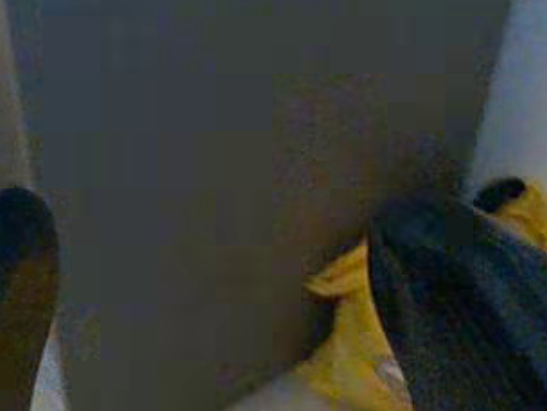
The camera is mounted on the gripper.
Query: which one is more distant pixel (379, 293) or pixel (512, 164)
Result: pixel (512, 164)
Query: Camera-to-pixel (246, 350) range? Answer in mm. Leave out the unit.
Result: 902
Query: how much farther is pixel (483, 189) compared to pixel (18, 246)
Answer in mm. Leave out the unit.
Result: 855
